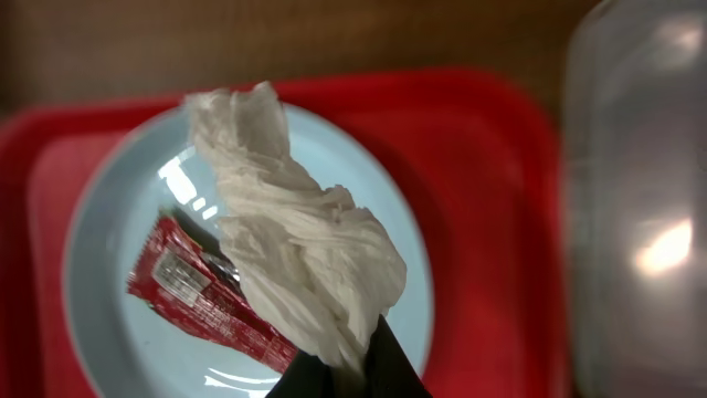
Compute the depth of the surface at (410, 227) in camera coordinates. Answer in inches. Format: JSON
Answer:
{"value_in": 6.0}
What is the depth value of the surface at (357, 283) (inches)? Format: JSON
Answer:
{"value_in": 3.3}
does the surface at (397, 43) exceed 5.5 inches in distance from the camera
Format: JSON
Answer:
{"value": true}
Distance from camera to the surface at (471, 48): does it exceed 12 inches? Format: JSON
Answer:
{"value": false}
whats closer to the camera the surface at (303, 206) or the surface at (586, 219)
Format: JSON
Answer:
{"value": "surface at (303, 206)"}
